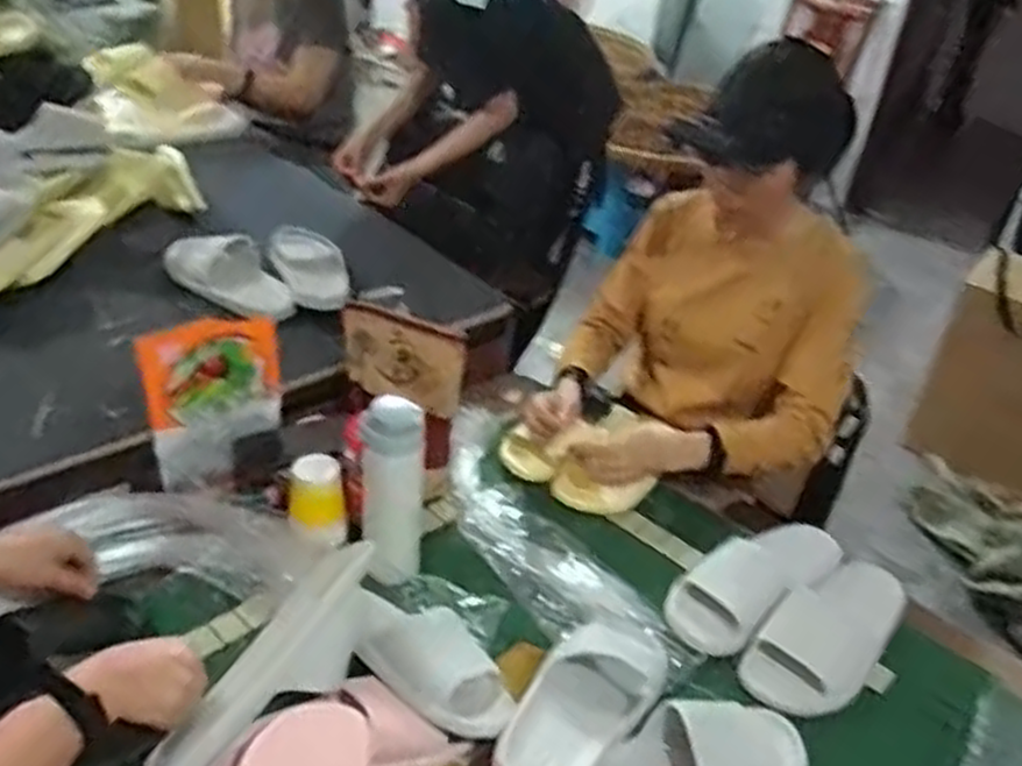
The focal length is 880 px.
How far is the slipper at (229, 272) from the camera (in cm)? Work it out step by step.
Edge pixels: (167, 247), (296, 310)
True size parallel to the image plane ≈ 22.0 cm
Size in the image = √((296 − 167)² + (310 − 247)²) = 144 px
Depth = focal length × true size / size in the image = 880 × 22.0 / 144 = 134.4 cm
